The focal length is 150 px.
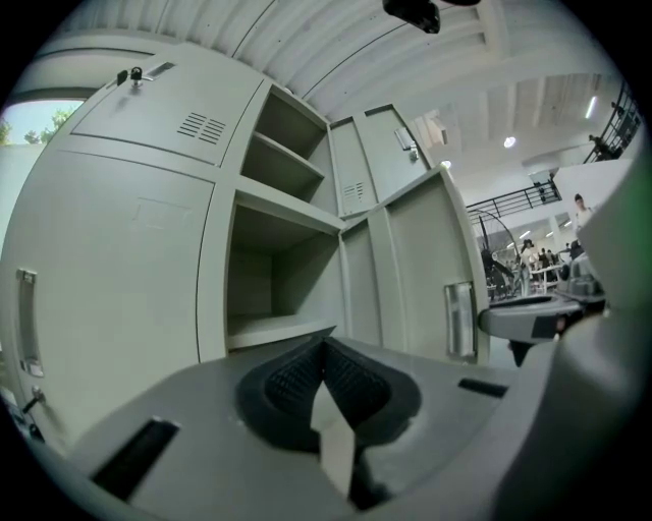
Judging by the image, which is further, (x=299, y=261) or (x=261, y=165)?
(x=299, y=261)

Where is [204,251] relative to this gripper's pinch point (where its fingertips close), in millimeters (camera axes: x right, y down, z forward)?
(-147, -63, 41)

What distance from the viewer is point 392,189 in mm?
331

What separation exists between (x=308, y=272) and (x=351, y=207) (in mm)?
227

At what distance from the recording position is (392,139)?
35.4 cm

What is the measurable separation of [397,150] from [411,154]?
0.040m

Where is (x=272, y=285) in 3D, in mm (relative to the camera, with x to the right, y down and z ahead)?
(-215, 104, 611)

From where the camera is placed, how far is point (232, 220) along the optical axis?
193 mm

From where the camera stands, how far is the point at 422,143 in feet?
1.010

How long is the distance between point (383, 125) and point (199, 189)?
0.531 metres

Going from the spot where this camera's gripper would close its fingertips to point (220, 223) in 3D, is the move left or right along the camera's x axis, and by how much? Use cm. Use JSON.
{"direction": "left", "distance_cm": 14.0}

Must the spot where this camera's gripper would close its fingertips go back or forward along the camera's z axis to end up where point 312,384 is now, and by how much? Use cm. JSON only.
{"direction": "back", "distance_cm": 2.3}

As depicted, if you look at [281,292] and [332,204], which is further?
[281,292]

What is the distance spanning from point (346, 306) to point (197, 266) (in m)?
0.297

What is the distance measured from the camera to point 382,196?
33.9 cm

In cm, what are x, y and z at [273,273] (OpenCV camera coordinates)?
(-21.1, 5.4, 61.5)

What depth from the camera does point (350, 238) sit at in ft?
1.173

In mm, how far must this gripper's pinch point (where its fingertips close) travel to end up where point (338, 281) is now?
267

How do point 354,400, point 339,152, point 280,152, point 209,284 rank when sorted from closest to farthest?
point 354,400 → point 209,284 → point 280,152 → point 339,152

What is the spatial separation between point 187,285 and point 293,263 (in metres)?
0.390

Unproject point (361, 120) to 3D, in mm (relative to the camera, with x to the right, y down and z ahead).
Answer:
(124, -477, 408)

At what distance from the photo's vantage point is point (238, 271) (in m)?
0.530

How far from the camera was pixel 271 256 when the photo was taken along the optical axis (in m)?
0.634

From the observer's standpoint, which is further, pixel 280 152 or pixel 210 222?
pixel 280 152

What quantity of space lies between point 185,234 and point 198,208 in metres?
0.037

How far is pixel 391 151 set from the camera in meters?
0.351

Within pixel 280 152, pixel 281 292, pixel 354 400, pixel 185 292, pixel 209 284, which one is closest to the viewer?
pixel 354 400
